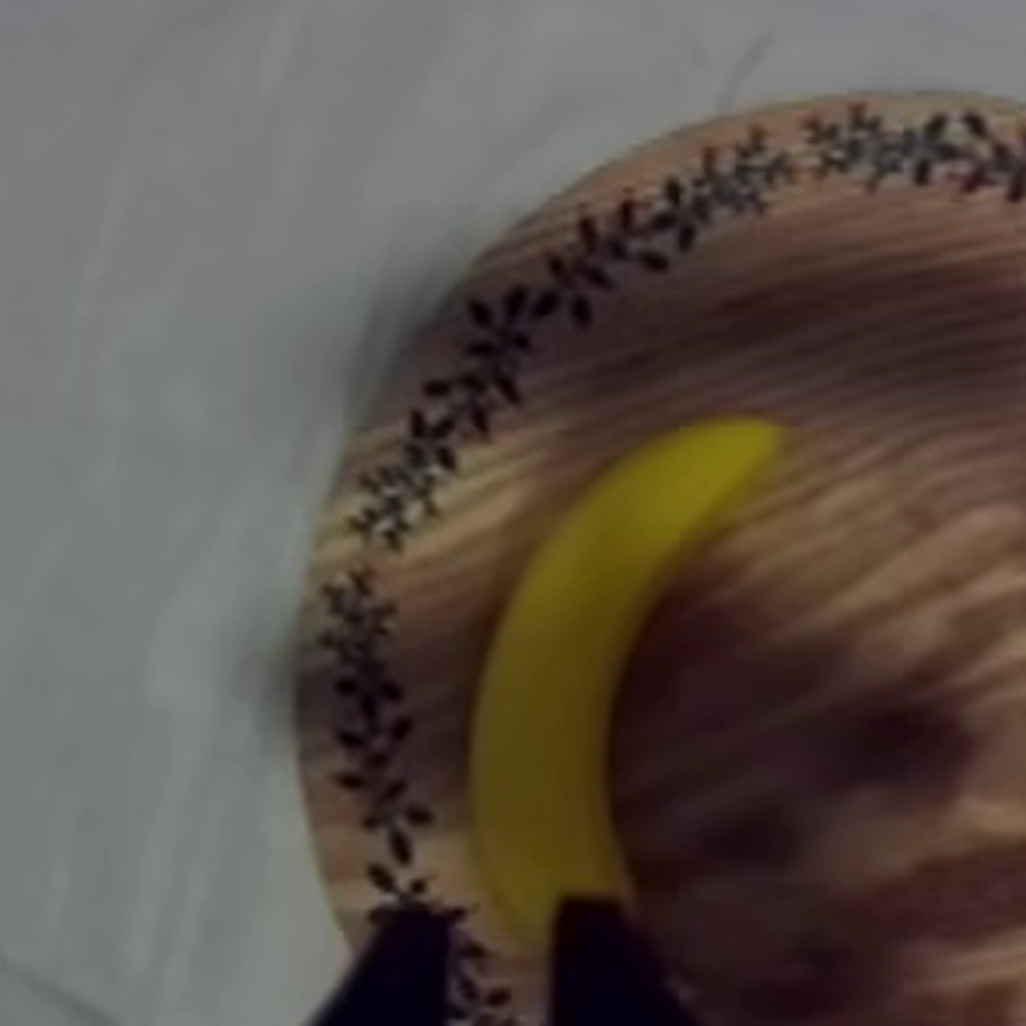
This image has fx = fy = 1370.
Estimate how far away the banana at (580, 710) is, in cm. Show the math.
Actual span ≈ 12.6 cm
Edge pixels: (510, 927), (672, 431)
Span in pixels = √((672 − 510)² + (927 − 431)²) = 522 px
Distance = focal length × actual span / span in pixels = 1370 × 12.6 / 522 = 33.1 cm
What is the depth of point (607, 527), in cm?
31.1
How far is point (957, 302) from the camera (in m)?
0.32
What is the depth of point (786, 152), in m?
0.32
